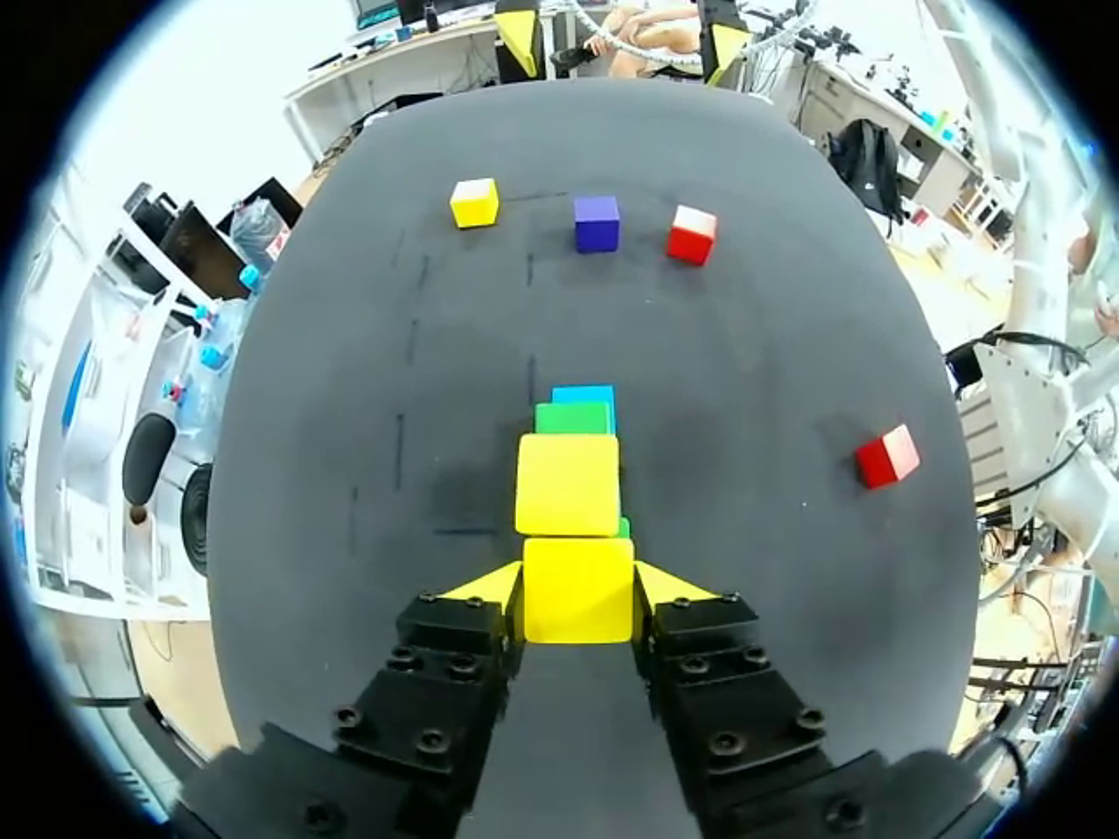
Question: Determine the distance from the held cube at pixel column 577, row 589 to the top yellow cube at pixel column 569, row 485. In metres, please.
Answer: Approximately 0.031m.

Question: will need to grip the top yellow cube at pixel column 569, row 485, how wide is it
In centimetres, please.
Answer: Probably around 3.0cm.

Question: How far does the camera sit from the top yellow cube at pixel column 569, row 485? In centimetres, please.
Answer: Roughly 10.6cm from the viewpoint.

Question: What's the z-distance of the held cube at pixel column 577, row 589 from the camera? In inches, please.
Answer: It's about 3.9in away.

